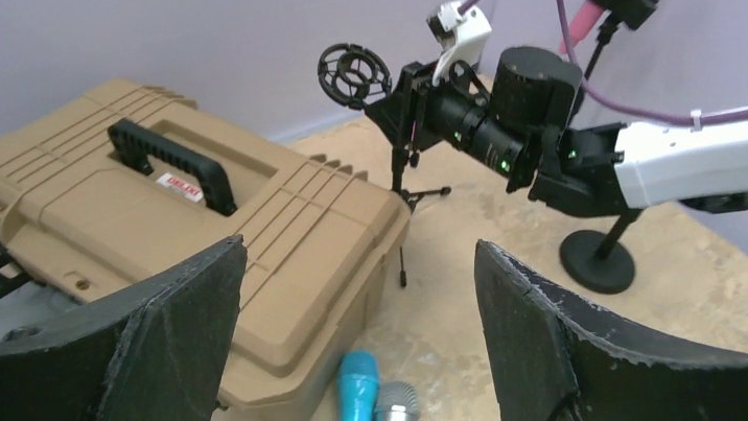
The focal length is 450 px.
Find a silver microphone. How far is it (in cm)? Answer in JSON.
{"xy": [398, 399], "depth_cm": 48.0}
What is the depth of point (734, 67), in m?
0.660
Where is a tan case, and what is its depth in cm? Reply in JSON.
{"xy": [93, 225], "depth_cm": 40.6}
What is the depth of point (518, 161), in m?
0.411
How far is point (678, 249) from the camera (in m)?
0.709
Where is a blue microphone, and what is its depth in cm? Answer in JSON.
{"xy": [357, 374], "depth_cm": 49.2}
